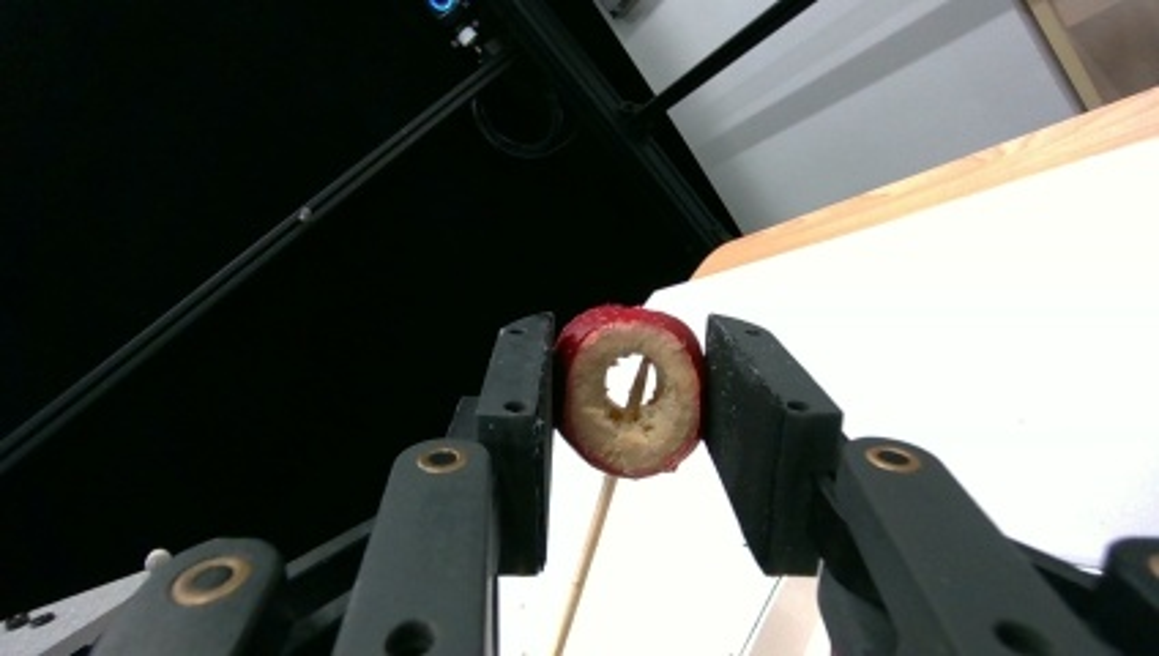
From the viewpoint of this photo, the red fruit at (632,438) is 96 millimeters away.
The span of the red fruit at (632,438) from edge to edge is 22 millimeters.
